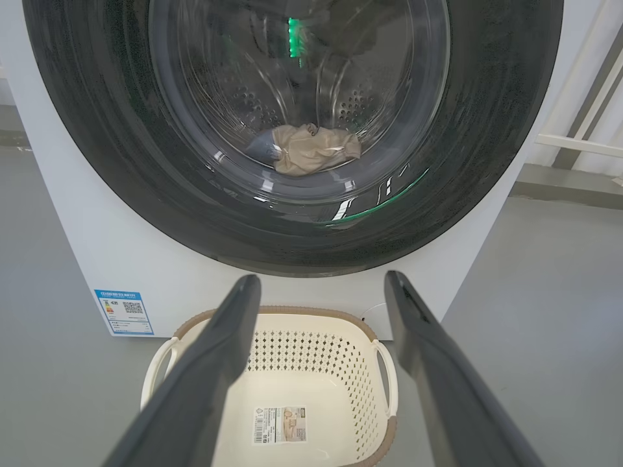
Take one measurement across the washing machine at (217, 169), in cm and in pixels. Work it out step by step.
Physical size ~ 59.1 cm
Edge pixels: (40, 169), (518, 169)
Size in pixels = 518 - 40 = 478 px
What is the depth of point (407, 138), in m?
0.384
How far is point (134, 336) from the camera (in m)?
0.543
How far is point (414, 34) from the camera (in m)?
0.323
